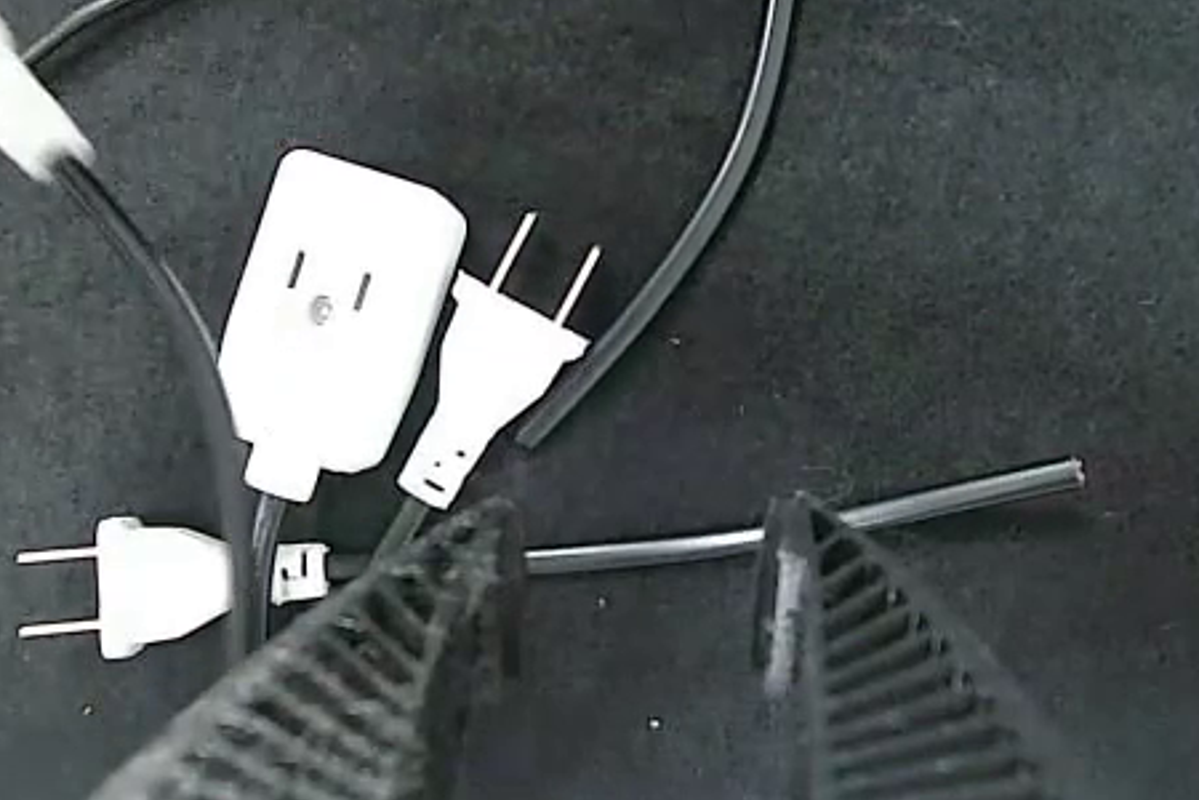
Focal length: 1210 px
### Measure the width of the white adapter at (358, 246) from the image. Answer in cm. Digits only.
3

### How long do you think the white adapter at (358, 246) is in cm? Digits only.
6

